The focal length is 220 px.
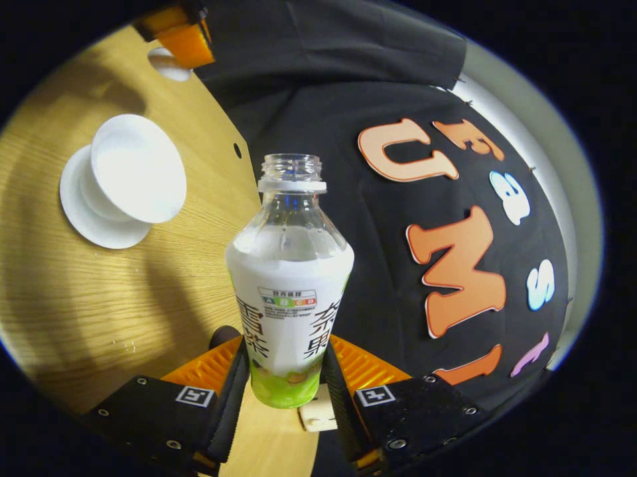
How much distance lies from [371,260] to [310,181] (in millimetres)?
491

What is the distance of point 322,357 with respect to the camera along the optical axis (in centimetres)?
10.3

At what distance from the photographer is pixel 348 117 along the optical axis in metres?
0.628

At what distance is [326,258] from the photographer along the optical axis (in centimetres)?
7.2

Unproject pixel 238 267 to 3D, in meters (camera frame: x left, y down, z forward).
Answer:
(0.027, 0.011, 0.069)

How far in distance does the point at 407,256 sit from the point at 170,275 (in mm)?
520

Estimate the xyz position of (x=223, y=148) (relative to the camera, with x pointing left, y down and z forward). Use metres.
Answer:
(0.220, -0.253, 0.439)

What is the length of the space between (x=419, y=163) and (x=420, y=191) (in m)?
0.116

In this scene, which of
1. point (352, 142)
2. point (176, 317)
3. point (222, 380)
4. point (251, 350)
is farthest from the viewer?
point (352, 142)

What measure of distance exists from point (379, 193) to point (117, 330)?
0.616 metres

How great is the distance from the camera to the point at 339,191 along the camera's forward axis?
59.0 centimetres

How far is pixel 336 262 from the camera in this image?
0.073 meters

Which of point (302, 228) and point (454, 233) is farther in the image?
point (454, 233)

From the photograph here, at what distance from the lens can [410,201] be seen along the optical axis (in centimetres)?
55.7

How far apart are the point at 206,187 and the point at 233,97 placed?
25.09 inches

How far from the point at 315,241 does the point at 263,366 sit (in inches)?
3.15

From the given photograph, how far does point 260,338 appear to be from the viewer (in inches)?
3.13

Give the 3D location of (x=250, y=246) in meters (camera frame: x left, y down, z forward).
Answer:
(0.023, 0.003, 0.070)

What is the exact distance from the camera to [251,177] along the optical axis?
61.2 centimetres

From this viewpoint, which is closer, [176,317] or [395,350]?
[176,317]

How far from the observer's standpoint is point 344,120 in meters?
0.627

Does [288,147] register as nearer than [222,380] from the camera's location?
No

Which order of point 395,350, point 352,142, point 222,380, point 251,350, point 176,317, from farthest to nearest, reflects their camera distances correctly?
point 352,142 → point 395,350 → point 176,317 → point 251,350 → point 222,380
